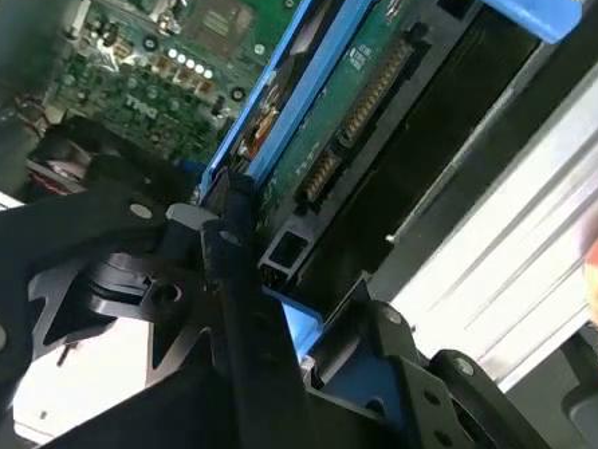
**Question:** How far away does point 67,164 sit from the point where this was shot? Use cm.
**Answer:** 31.5 cm

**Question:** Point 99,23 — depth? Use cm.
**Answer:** 38.0 cm

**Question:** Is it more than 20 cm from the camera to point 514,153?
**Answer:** yep

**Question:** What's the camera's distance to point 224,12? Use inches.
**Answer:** 15.2 in

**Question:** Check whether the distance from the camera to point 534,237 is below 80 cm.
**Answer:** yep

